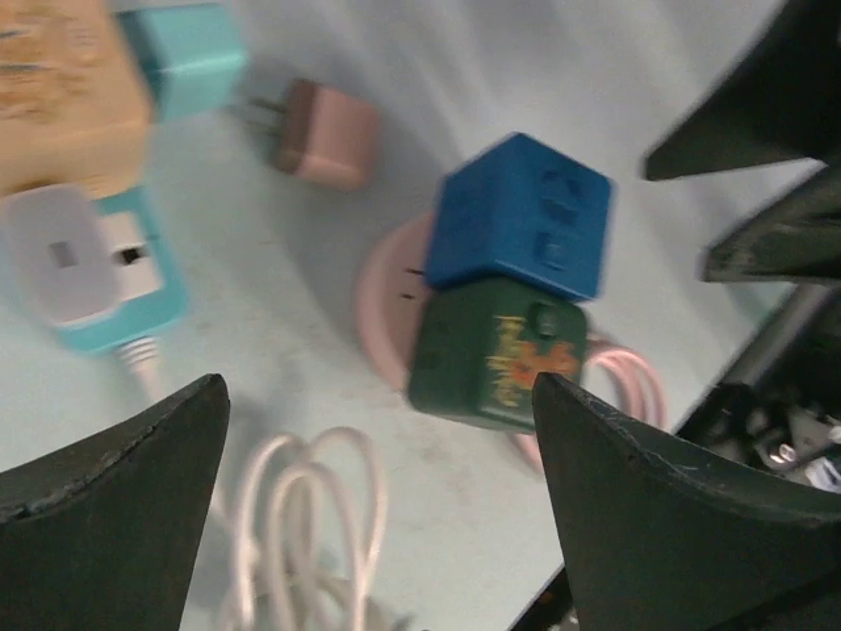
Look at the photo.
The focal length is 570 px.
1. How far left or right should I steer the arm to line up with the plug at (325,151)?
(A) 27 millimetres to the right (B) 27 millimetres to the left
B
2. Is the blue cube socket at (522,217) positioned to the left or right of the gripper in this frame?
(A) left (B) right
B
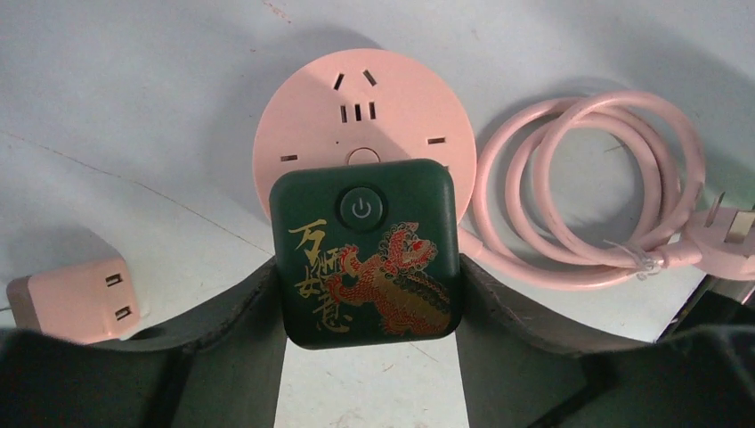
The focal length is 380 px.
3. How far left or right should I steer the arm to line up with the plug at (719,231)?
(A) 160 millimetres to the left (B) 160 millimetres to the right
B
